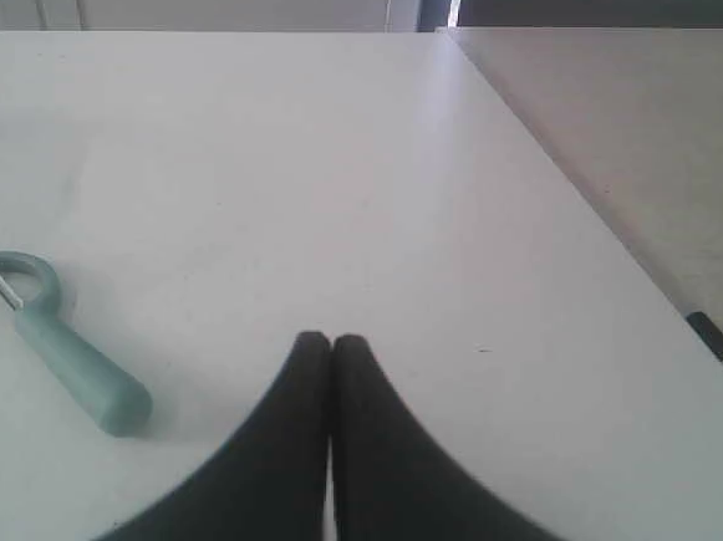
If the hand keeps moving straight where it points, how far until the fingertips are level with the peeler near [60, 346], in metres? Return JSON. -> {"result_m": 0.170}
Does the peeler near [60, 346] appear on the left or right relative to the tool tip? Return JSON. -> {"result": "left"}
